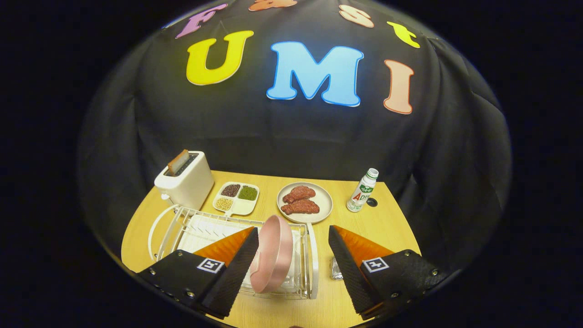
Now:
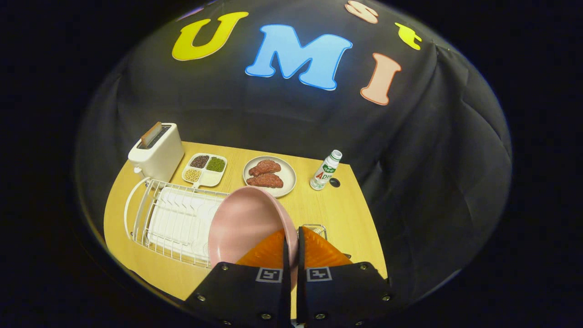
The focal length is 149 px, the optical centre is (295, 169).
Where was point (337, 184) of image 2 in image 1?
[374, 203]
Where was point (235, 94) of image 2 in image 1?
[260, 120]
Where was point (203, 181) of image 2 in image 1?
[236, 210]
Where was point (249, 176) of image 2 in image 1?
[284, 203]
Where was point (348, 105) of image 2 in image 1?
[374, 119]
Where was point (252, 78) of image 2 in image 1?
[274, 101]
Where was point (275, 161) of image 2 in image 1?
[309, 186]
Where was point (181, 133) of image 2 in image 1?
[209, 162]
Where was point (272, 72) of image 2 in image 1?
[294, 94]
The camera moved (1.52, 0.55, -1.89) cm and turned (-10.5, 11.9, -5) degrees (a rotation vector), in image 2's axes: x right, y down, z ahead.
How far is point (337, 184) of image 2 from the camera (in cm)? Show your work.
Match in image 1: (374, 203)
Lens distortion: too large to triangulate
Depth by eye ≈ 61.8 cm
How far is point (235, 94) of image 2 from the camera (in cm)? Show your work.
Match in image 1: (260, 120)
Lens distortion: too large to triangulate
Depth by eye ≈ 45.4 cm
